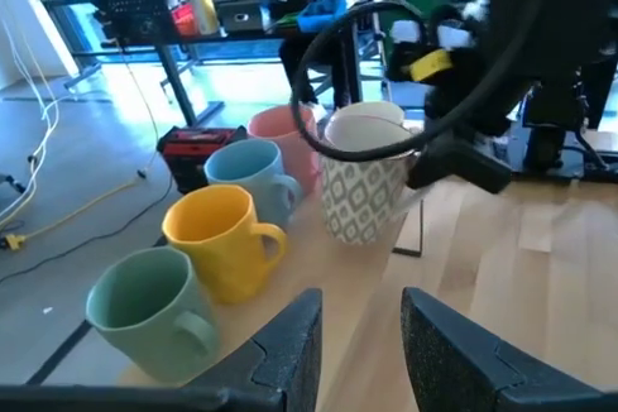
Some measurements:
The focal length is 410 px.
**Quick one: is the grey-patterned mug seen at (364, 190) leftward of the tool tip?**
No.

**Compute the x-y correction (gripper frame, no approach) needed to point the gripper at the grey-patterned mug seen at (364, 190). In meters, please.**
right 0.027 and down 0.034

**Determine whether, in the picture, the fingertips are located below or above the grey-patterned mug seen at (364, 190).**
Below.

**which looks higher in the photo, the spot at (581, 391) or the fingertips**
The fingertips.

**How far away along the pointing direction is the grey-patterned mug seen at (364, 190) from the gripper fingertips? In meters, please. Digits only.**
0.257

